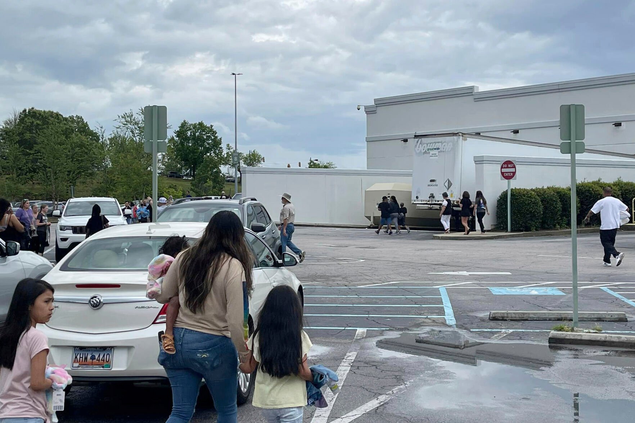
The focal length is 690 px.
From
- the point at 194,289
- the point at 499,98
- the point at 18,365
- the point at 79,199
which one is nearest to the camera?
the point at 18,365

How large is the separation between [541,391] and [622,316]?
4.05m

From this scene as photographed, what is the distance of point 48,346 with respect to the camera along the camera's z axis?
3787mm

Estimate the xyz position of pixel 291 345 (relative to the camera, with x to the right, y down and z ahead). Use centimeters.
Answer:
(-15, 78, 402)

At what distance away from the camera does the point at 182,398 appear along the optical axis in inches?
175

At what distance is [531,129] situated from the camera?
160 feet

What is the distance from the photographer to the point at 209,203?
1382 cm

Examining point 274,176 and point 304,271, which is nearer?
point 304,271

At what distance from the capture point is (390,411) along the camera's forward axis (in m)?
6.07

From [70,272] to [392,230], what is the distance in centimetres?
2727

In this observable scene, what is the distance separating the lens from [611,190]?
17.3m

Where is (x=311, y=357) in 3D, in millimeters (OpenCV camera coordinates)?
(-74, 1702, 8070)

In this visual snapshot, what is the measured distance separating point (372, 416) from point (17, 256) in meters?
5.73

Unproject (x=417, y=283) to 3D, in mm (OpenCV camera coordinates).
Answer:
(2090, 1499, 14461)

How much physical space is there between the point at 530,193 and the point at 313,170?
1400 cm

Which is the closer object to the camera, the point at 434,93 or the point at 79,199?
the point at 79,199

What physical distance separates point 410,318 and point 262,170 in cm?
3047

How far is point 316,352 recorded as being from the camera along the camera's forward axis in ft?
27.2

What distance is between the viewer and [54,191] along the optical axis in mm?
53500

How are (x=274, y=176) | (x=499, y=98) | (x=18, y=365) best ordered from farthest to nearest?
(x=499, y=98)
(x=274, y=176)
(x=18, y=365)

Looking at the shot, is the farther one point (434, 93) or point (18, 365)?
point (434, 93)

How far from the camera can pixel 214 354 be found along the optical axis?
173 inches

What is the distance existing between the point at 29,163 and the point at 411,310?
66000mm
